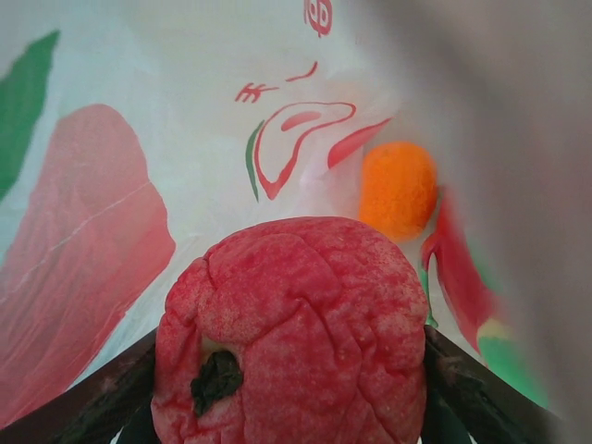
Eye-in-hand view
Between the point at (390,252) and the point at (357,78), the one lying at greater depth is the point at (357,78).
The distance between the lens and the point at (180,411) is 69 millimetres.
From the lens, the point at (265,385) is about 66 millimetres away.
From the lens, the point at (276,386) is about 66 millimetres away.
